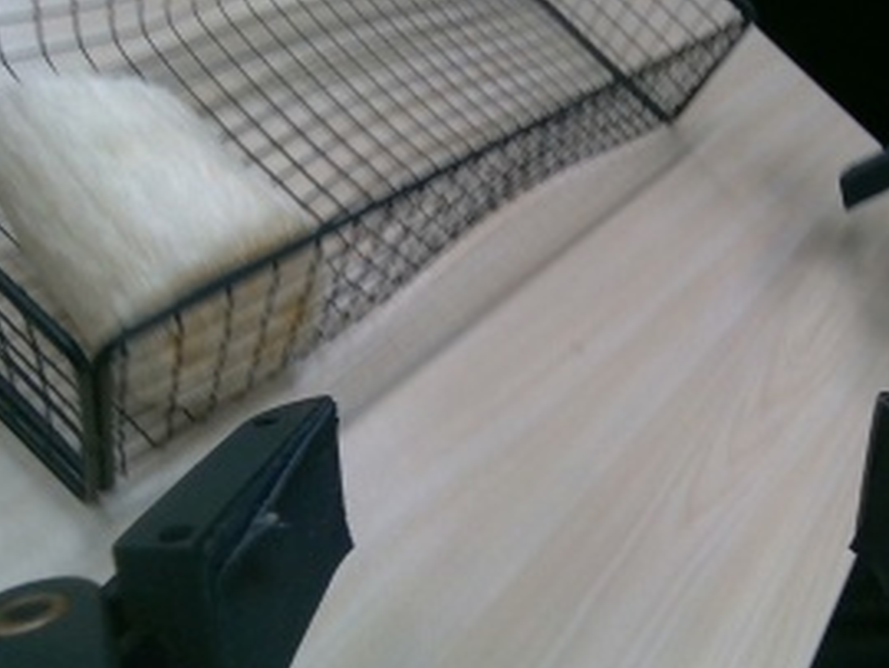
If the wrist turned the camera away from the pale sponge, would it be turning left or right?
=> right
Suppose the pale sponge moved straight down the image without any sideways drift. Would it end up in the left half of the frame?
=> yes
